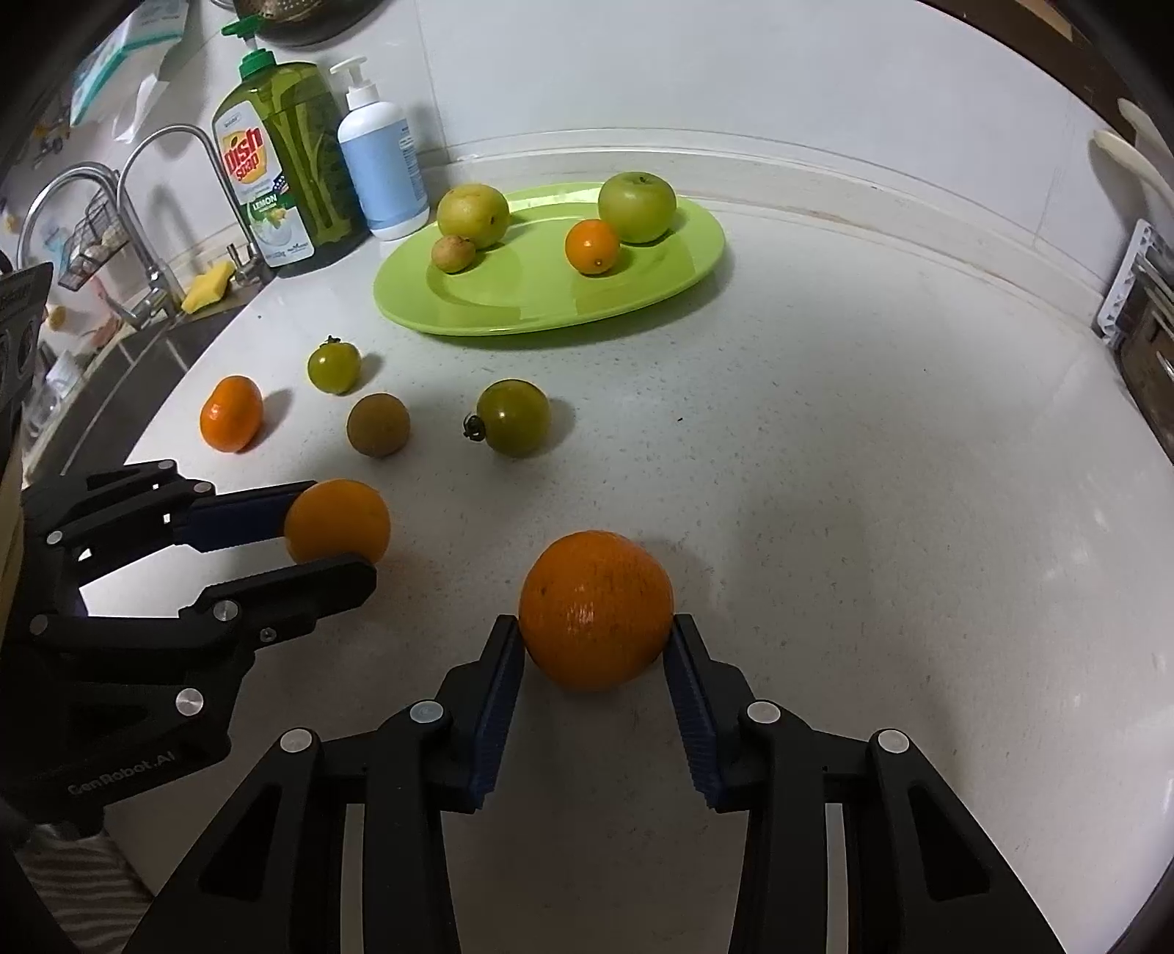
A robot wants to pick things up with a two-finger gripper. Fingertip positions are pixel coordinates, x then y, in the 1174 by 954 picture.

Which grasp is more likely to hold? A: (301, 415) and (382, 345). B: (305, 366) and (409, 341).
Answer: A

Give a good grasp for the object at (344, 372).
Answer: [[303, 406], [382, 352]]

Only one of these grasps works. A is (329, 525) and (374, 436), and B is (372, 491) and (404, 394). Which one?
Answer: B

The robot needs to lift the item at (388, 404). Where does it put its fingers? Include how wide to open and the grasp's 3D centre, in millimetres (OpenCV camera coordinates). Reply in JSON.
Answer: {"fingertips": [[371, 498], [403, 390]], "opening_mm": 61, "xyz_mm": [-88, -28, 179]}

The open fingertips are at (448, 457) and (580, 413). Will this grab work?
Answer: Yes

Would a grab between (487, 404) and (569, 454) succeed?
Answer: Yes

